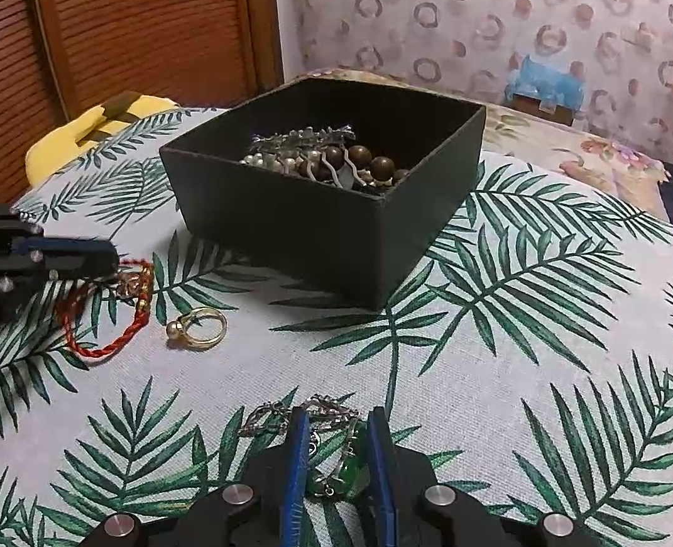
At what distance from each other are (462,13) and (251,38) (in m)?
1.095

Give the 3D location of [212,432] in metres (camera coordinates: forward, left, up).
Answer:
(0.126, 0.045, -0.056)

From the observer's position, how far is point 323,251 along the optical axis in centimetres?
15.4

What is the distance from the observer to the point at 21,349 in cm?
15.9

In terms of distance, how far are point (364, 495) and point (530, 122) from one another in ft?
4.244

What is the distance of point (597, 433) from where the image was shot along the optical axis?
112 millimetres

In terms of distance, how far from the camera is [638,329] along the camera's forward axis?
14.5 cm

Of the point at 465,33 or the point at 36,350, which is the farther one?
the point at 465,33

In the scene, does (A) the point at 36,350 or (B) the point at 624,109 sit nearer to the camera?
(A) the point at 36,350

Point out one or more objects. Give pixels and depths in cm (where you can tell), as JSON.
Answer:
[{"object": "leaf-print bedspread", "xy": [560, 342], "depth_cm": 14.4}, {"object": "silver chain", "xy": [328, 408]}, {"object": "black box", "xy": [328, 229], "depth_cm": 14.4}, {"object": "palm-leaf print cloth", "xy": [560, 380], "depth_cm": 13.1}, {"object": "gold ring", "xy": [197, 327]}]

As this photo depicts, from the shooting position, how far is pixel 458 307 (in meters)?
0.162

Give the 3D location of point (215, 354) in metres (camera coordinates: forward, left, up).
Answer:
(0.151, 0.050, -0.033)

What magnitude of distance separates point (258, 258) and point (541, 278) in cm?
14.0

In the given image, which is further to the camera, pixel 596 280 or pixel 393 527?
pixel 596 280

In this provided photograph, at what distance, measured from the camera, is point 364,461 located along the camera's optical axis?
11.5 cm

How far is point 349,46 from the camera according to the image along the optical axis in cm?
194.3

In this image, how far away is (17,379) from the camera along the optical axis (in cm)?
14.5

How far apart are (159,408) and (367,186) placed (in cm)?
14.5
